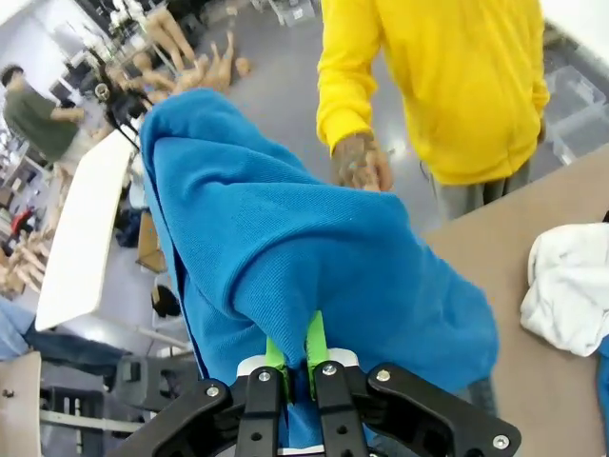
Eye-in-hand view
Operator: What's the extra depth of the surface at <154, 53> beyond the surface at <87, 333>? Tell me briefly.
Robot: About 90 cm further away.
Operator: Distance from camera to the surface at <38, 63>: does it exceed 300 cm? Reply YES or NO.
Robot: YES
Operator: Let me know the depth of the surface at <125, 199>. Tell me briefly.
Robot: I'd estimate 294 cm.
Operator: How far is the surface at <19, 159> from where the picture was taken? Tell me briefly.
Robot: The depth is 395 cm.
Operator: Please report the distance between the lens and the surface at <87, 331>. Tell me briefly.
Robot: The camera is 253 cm from the surface at <87, 331>.
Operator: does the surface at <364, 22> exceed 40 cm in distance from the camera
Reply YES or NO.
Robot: YES
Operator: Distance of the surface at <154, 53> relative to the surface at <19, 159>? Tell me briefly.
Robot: ~288 cm
